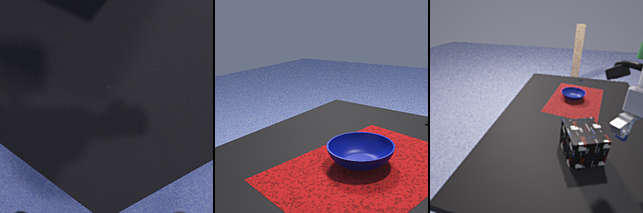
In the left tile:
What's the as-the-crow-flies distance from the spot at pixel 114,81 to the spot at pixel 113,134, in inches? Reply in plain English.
Straight-line distance, the spot at pixel 114,81 to the spot at pixel 113,134: 2.2 inches.
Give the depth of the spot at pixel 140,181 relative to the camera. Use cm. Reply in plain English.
In this image, the depth of the spot at pixel 140,181 is roughly 33.2 centimetres.
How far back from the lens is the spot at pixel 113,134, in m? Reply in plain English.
Seen from the camera, the spot at pixel 113,134 lies at a depth of 0.304 metres.
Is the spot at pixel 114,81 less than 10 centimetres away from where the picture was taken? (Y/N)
N
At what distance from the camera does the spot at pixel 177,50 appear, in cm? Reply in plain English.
The camera is separated from the spot at pixel 177,50 by 25.4 centimetres.
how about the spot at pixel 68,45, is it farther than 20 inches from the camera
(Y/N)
N
